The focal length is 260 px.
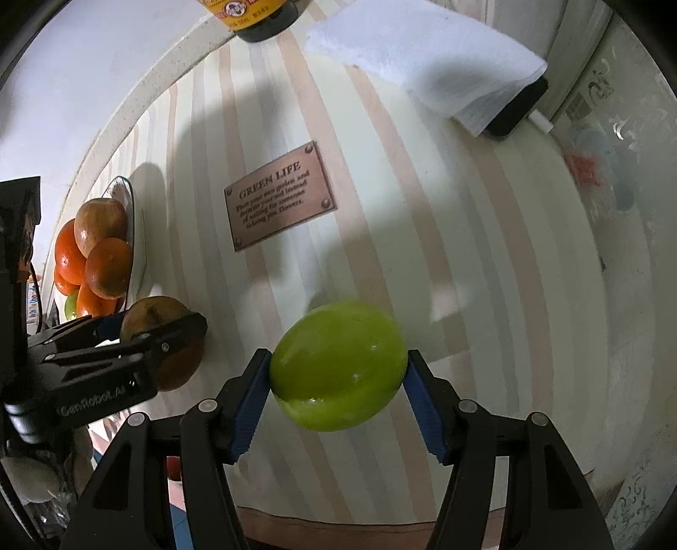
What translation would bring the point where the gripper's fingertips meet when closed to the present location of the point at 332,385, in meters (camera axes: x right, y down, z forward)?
(-0.003, 0.000, -0.036)

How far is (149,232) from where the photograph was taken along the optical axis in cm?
19.8

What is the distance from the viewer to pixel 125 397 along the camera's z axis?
75 mm

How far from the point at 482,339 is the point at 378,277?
0.206 ft

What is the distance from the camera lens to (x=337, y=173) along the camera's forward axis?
0.136 m

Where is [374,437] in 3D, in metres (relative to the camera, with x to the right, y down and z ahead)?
(0.022, 0.089, 0.136)

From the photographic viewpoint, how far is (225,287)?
0.165 meters

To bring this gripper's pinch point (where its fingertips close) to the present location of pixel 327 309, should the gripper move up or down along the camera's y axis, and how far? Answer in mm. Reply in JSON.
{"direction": "up", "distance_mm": 27}

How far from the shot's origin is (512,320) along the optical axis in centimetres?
11.0

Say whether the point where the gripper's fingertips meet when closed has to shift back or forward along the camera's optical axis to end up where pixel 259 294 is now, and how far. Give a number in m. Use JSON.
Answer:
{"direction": "forward", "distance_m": 0.026}

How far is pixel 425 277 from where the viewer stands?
0.407 ft

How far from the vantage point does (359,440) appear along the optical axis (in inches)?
5.46

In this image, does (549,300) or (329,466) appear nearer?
(549,300)

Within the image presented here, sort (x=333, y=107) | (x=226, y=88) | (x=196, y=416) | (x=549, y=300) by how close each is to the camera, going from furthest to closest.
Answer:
1. (x=226, y=88)
2. (x=333, y=107)
3. (x=549, y=300)
4. (x=196, y=416)

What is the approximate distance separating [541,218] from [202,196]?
0.727 feet

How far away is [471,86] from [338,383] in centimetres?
16.0

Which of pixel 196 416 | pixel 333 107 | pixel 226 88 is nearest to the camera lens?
pixel 196 416

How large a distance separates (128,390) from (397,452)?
0.480 feet

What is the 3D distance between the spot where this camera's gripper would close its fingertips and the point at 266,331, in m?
0.052

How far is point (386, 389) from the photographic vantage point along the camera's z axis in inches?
3.77

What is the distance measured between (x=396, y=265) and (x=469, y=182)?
0.059m

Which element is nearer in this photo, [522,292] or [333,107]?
[522,292]

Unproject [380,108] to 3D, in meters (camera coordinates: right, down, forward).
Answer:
(0.026, -0.104, 0.125)

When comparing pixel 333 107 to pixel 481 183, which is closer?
pixel 481 183

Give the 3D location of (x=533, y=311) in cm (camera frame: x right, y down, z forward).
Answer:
(10.0, 1.2, 10.5)

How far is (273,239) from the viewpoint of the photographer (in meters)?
0.151

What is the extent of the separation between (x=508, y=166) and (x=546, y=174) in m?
0.024
